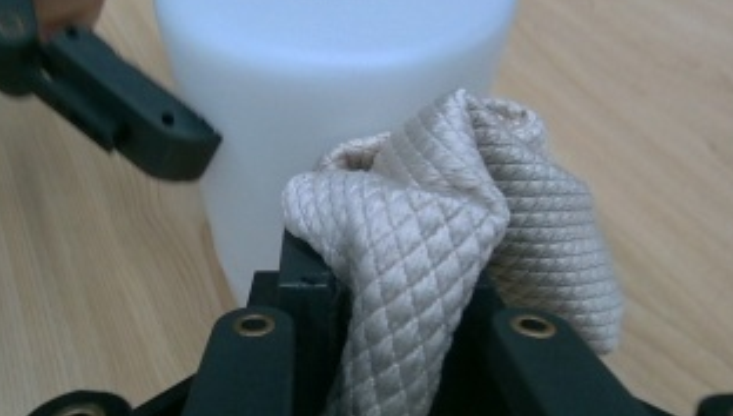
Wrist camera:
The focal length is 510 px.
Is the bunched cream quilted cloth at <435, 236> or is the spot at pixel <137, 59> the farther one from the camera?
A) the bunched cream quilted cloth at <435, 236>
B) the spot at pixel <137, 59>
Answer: B) the spot at pixel <137, 59>
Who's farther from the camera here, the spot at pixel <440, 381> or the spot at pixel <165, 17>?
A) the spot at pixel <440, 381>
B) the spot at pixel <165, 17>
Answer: B) the spot at pixel <165, 17>
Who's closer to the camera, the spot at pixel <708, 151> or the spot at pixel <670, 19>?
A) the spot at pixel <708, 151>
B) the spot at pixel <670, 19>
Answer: A) the spot at pixel <708, 151>
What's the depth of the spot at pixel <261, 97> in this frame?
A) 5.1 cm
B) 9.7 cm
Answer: B) 9.7 cm
